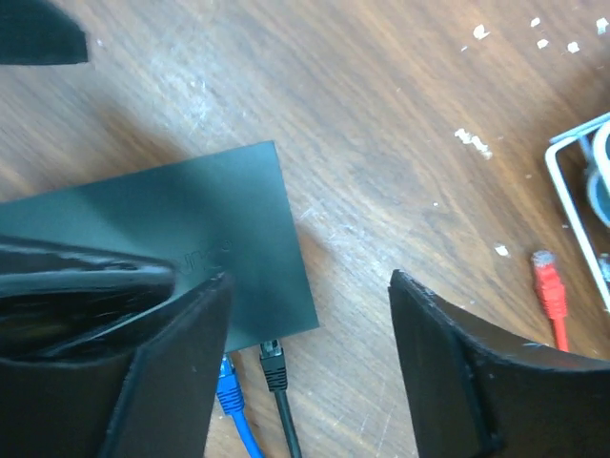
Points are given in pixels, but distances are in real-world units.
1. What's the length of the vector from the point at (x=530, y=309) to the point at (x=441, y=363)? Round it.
19 centimeters
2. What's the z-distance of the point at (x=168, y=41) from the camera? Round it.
20 centimeters
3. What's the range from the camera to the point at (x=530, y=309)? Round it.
24 centimeters
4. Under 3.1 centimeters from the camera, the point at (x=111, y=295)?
no
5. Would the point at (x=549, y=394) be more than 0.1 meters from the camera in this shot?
no
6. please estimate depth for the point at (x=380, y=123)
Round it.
22 centimeters
